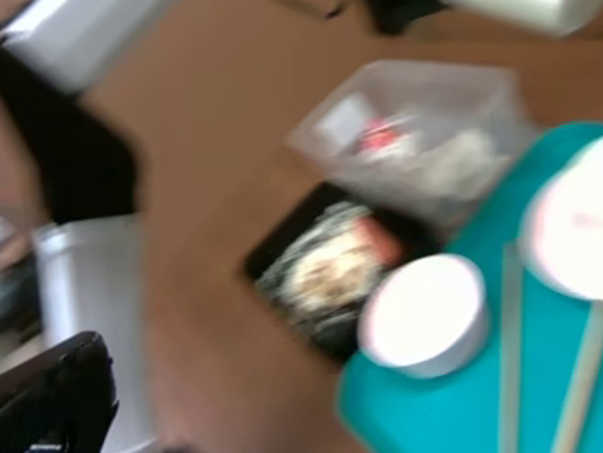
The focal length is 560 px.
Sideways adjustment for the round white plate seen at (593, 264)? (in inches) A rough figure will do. That's 7 in to the right.
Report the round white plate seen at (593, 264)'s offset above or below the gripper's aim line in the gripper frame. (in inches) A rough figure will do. It's 8 in down.
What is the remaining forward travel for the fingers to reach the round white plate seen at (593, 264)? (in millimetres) About 328 mm.
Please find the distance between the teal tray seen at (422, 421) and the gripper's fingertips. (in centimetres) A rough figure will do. About 43 cm straight-line.
